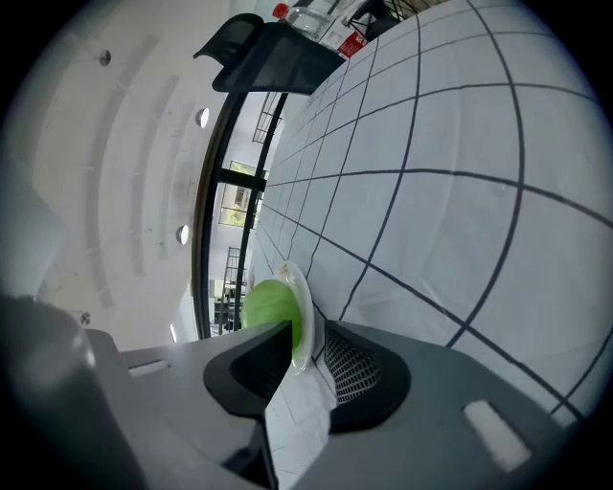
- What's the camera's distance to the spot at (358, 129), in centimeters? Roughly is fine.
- Close to 12 cm.
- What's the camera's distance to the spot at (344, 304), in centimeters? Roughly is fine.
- Close to 12 cm.
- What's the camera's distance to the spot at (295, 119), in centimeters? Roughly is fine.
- Close to 32 cm.
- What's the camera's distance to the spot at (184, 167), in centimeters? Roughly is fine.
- Close to 328 cm.
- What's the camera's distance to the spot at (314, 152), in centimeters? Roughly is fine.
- Close to 20 cm.
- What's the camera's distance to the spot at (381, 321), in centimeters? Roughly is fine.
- Close to 9 cm.
